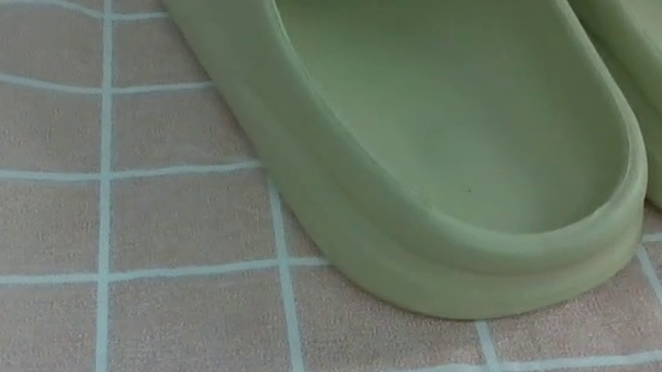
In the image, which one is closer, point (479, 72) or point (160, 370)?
point (160, 370)

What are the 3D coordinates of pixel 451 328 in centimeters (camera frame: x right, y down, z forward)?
(3.0, 3.6, 27.4)

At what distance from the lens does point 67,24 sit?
1.160ft

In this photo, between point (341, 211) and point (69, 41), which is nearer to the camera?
point (341, 211)

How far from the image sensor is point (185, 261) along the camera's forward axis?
285 millimetres

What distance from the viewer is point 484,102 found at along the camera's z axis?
31.3 cm

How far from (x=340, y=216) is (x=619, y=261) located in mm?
71

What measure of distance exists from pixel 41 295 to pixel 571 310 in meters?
0.135

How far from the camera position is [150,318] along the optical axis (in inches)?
10.63

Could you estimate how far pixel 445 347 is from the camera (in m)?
0.270

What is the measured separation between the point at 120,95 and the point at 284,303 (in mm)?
97

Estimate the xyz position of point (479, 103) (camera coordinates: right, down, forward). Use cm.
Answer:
(4.2, -2.3, 31.3)

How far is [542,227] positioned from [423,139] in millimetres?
45

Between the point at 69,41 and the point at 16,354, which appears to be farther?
the point at 69,41

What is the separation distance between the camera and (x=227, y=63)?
32.1 cm

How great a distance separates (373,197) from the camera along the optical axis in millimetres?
268

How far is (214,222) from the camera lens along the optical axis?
0.296 m

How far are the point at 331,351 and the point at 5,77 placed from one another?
5.50 inches

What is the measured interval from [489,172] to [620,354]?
5.8 cm

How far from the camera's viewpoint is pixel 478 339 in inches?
10.71

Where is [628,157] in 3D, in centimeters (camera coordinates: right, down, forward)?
(7.5, -0.7, 28.1)
